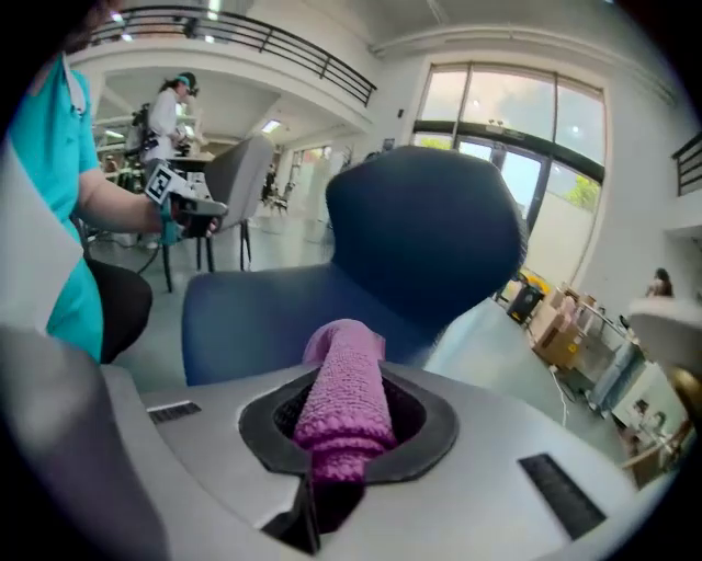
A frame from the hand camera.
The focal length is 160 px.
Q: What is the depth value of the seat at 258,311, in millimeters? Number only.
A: 257
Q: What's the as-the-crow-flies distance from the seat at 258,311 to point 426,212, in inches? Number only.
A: 14.0
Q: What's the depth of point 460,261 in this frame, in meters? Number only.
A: 0.245
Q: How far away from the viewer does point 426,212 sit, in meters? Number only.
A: 0.288
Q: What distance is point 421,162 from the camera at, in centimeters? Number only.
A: 31.7
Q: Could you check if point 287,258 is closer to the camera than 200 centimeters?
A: yes
